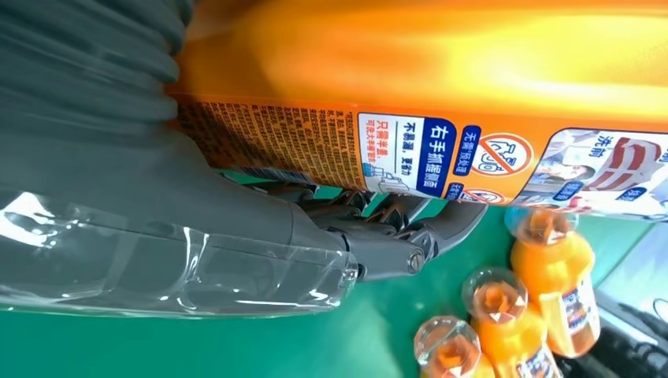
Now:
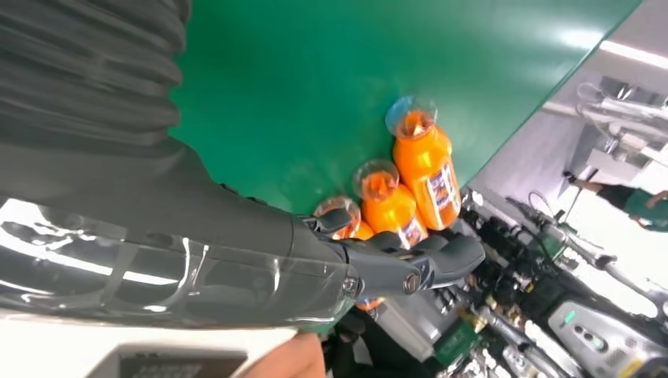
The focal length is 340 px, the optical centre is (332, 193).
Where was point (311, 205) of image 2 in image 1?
[413, 325]
